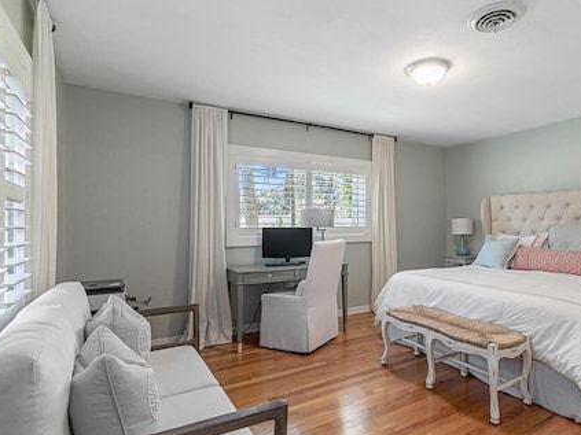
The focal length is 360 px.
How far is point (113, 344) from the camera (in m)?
1.405
